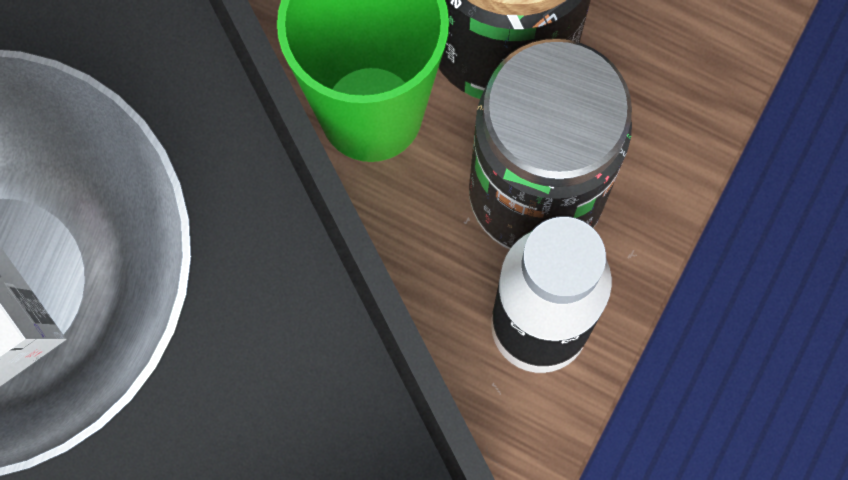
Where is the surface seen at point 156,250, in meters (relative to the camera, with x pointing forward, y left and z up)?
(0.646, 0.115, -0.004)

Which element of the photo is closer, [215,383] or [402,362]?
[402,362]

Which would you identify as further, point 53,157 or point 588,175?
point 53,157

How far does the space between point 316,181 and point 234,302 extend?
0.089 metres

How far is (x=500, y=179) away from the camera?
589 millimetres

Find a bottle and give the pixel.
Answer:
(550, 295)

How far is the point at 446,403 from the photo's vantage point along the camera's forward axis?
58.2cm

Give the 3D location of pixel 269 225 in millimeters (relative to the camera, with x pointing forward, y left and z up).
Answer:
(675, 69, 7)

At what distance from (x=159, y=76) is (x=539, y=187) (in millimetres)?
208

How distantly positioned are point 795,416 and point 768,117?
28.8cm

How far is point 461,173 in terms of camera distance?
685 mm

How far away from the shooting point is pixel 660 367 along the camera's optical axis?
1.382 meters

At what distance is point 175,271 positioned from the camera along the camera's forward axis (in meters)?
0.628

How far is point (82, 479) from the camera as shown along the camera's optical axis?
0.645 m

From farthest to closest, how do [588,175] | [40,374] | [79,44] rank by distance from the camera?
[79,44], [40,374], [588,175]

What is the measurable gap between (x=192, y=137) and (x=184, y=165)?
0.045 feet

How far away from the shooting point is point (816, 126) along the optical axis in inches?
56.84

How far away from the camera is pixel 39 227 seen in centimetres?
67.0
